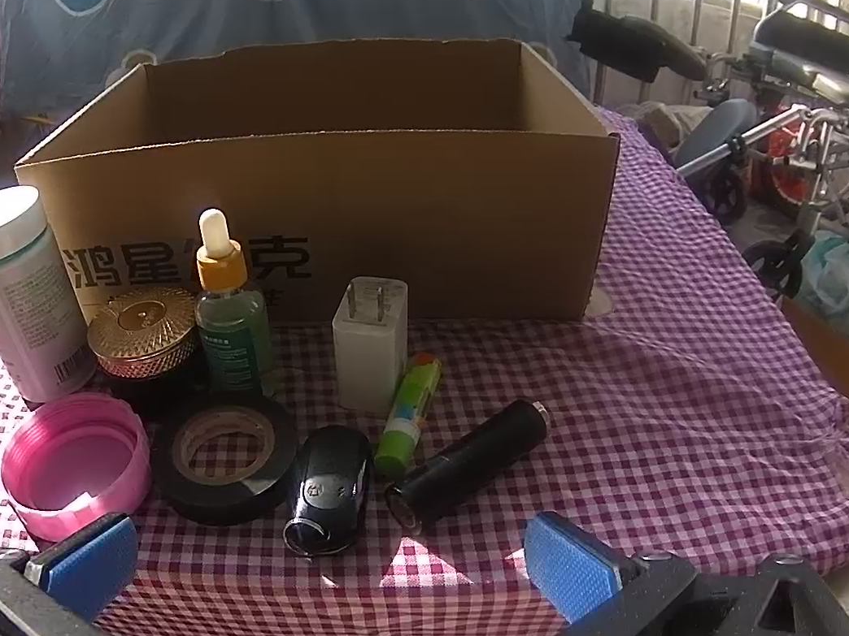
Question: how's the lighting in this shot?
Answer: uneven, with bright sunny patches and shadows

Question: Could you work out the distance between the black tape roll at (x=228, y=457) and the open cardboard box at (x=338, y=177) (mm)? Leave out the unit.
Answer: 131

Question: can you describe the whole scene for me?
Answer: an open cardboard box with dark chinese lettering sits on a purple and white checked cloth, with bottles, tape, a charger and other small things in front of it. two gripper fingers with blue pads poke in at the bottom. in the background there's a blue cloth and some wheeled metal gear off to the right.

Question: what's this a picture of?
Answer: a bunch of small household items lined up in front of an open cardboard box on a checkered cloth.

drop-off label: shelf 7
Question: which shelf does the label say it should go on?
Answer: shelf 7

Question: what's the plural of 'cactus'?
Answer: cacti, or cactuses

